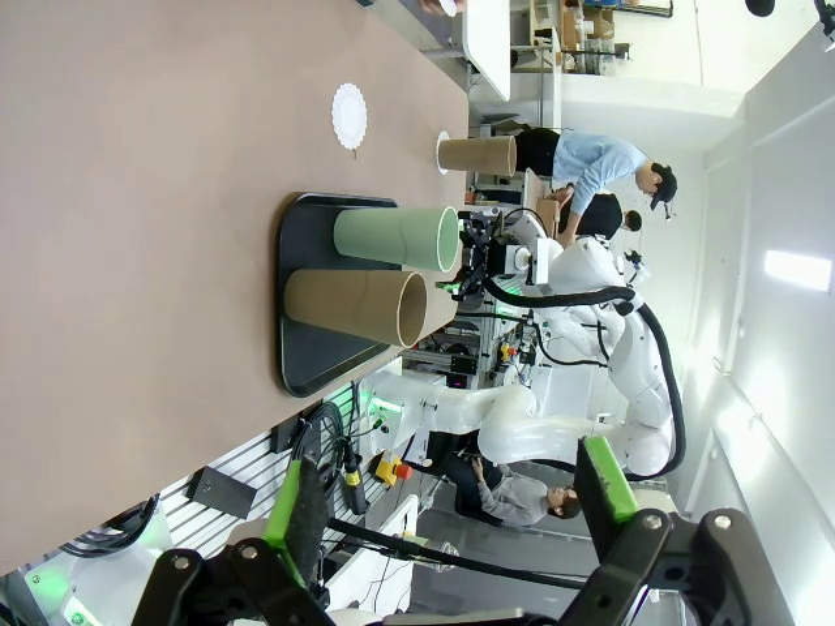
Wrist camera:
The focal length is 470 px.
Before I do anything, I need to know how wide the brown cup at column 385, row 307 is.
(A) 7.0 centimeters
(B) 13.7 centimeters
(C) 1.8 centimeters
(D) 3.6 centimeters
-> (A)
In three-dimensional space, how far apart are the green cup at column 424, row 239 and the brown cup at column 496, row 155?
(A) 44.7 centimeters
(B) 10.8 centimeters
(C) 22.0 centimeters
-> (A)
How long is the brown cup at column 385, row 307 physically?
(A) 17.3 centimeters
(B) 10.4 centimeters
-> (A)
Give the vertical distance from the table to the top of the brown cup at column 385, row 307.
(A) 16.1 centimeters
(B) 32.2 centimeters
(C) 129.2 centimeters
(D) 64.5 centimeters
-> (A)
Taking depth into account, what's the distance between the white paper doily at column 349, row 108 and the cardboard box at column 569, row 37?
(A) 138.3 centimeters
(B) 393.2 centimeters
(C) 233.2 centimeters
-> (B)
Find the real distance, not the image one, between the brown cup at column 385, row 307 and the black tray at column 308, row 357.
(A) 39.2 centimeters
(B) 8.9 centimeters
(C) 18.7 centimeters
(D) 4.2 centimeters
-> (C)
